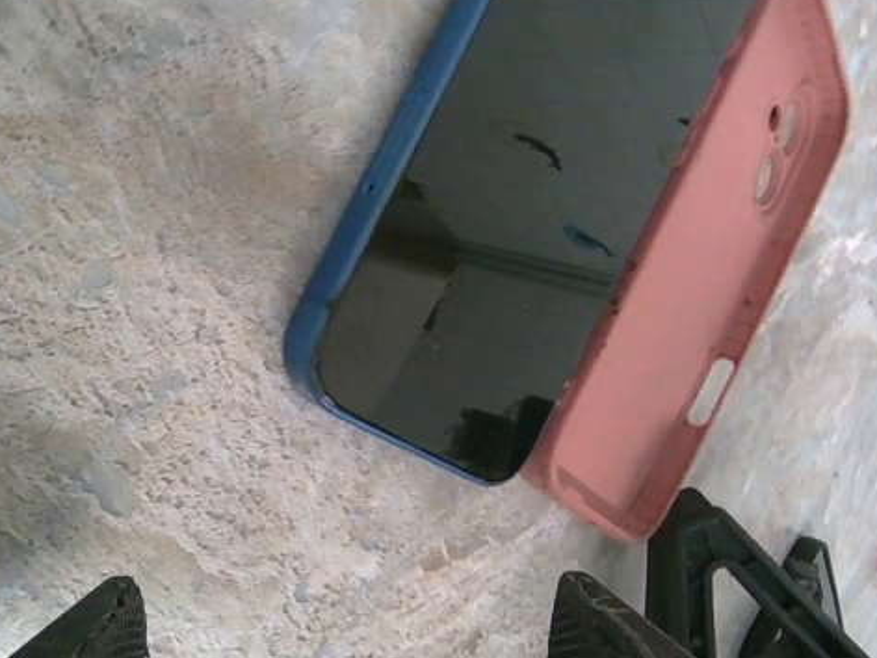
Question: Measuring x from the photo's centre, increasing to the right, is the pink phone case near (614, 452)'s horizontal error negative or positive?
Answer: Positive.

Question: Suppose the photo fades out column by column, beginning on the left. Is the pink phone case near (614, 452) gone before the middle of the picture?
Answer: No.

